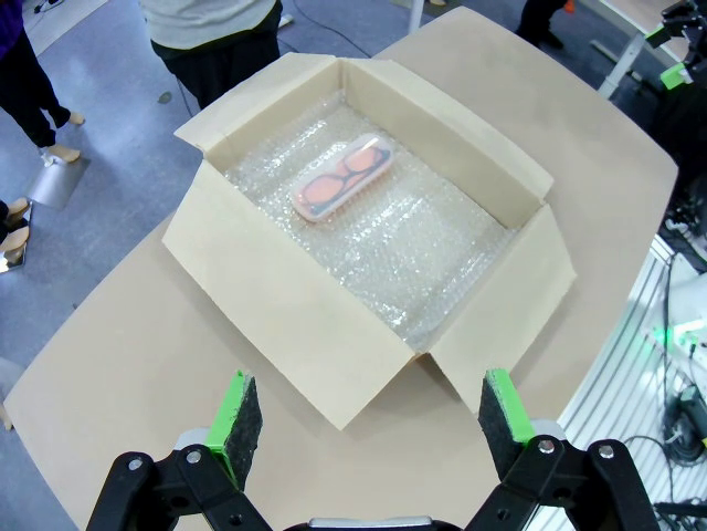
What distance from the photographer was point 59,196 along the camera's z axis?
59.73 inches

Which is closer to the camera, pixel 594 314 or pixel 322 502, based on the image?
pixel 322 502

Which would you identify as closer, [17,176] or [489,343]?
[489,343]

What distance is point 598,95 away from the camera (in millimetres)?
680

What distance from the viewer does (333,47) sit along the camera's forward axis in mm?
1914

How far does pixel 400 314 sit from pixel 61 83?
2.596 meters

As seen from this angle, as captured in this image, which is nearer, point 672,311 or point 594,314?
point 594,314

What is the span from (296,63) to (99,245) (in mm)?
1356

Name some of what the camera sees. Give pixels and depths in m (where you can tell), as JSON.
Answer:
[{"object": "pale pink glasses case", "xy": [343, 176]}, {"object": "brown cardboard box", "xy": [291, 321], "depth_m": 0.432}, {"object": "table", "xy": [132, 366], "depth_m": 0.462}]

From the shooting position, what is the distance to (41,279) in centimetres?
139.2

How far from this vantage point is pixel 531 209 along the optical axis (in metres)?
0.491

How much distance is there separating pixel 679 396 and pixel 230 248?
2.900 feet

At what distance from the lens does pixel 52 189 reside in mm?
1526

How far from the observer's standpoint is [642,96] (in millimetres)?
1958

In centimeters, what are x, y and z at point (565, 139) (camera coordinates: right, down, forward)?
(37.9, -23.6, 62.3)

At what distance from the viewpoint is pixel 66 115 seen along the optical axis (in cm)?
153.7

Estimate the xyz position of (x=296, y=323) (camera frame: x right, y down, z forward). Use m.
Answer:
(-0.062, 0.056, 0.429)

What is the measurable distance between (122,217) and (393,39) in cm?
166.8
